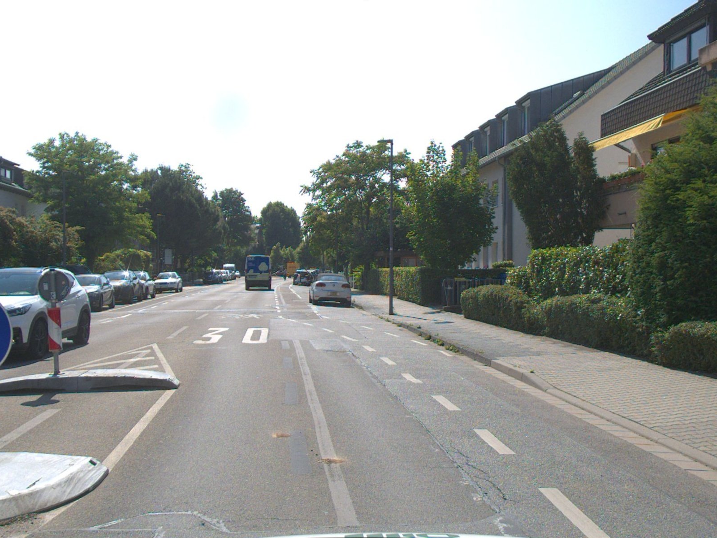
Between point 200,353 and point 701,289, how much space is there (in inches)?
352

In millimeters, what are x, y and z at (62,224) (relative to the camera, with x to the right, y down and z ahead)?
(-19965, -2855, 49017)

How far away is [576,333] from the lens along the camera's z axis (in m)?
14.7

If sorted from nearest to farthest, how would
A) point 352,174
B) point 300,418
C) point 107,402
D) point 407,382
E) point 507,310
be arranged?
point 300,418, point 107,402, point 407,382, point 507,310, point 352,174

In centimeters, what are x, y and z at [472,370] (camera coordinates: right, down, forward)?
(193, 163, 1220)

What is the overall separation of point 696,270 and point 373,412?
573 cm

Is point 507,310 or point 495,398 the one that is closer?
point 495,398

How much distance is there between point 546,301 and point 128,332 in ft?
36.4

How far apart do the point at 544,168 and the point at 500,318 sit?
604 centimetres

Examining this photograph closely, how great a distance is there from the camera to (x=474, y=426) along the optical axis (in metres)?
7.66

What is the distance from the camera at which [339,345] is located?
1571 centimetres

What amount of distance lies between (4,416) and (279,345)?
25.4 ft

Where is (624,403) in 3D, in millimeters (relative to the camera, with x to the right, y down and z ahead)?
(3274, 1578, 8914)

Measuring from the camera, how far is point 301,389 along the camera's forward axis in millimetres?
9798

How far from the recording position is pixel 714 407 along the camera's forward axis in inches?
327

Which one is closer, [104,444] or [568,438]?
[104,444]

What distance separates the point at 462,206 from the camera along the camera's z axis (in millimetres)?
29912

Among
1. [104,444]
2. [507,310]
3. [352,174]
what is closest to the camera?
[104,444]

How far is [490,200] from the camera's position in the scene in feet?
123

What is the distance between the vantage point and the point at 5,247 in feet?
123

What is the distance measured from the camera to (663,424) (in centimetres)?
774

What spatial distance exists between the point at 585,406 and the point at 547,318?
7.24m
